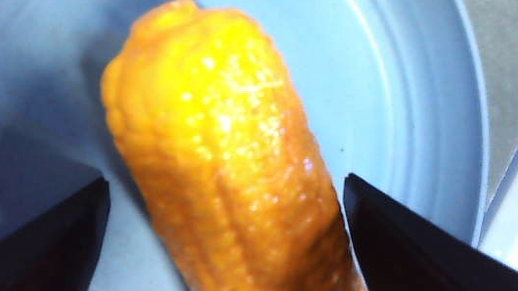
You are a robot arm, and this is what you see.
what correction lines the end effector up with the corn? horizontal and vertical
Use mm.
1 millimetre to the left, 19 millimetres up

